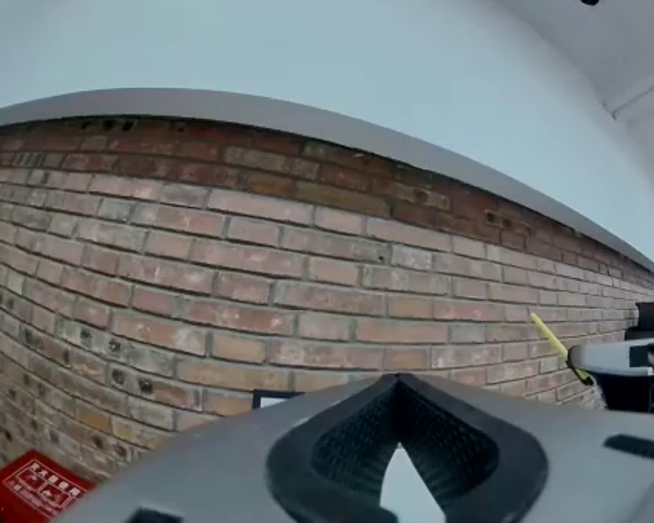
For this image, determine the depth of pixel (485,88). I need it in inches.

19.6 inches

Please report the distance between the lens and pixel (537,343). I need it in inches.

20.0 inches

Is pixel (250,77) at less than 30 inches from the camera? Write 1 for yes and 0 for no.

1

Pixel (278,172) and pixel (571,153): distance in inches?

41.1 inches

From the camera, how far is pixel (571,153) in inches?

20.5 inches

